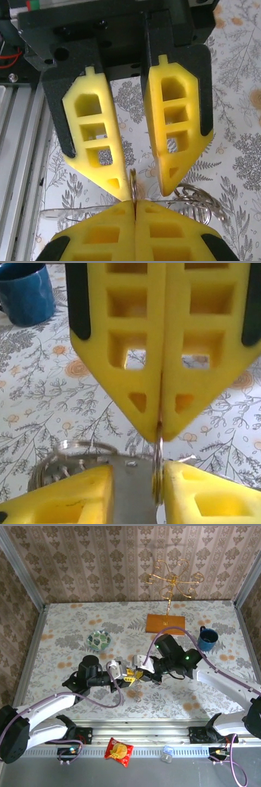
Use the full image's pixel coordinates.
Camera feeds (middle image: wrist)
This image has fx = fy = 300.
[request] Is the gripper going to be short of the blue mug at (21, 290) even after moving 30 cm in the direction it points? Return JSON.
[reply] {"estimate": true}
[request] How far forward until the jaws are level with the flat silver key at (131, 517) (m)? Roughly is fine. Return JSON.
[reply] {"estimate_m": 0.10}
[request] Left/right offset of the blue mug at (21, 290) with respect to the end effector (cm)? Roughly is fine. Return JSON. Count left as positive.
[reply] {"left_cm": 17}
